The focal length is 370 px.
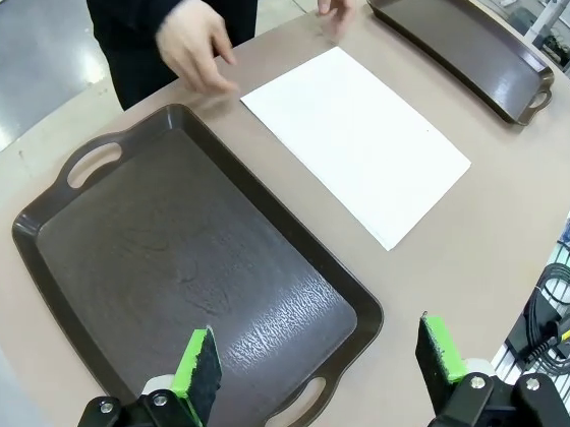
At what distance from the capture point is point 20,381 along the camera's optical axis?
32.3cm

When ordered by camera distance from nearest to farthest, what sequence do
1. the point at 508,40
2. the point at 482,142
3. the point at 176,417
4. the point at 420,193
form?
1. the point at 176,417
2. the point at 420,193
3. the point at 482,142
4. the point at 508,40

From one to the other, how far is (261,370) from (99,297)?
203 mm

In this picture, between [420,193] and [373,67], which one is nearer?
[420,193]

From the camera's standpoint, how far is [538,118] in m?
0.601

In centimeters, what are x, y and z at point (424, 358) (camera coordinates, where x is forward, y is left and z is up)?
(11.9, -5.0, -5.2)

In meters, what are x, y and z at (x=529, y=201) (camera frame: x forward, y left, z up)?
(0.513, -0.403, 0.023)

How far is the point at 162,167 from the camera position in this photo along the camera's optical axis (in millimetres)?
454

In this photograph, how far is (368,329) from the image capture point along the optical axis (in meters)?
0.390

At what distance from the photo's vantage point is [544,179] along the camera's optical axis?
53.8 cm

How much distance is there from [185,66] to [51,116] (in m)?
1.559

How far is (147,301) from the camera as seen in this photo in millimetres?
386

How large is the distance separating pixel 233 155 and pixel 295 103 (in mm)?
143

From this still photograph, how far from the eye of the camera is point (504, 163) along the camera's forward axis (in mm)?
536

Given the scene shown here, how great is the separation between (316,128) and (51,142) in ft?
4.986

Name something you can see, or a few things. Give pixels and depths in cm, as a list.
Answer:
- documents [359,140]: 50.9 cm

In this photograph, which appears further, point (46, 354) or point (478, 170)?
point (478, 170)

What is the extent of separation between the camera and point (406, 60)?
1.965 ft
